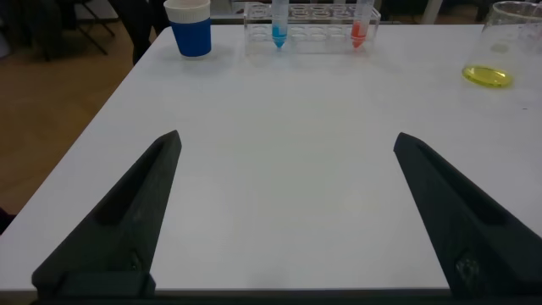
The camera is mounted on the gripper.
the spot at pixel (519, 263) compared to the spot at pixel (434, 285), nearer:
spot at pixel (519, 263)
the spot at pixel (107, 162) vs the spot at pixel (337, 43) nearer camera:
spot at pixel (107, 162)
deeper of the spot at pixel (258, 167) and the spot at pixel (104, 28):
spot at pixel (104, 28)
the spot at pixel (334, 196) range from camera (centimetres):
28
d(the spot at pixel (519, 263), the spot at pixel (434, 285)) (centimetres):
18
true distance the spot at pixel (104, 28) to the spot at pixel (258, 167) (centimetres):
313
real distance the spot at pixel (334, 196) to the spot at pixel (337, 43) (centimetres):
35
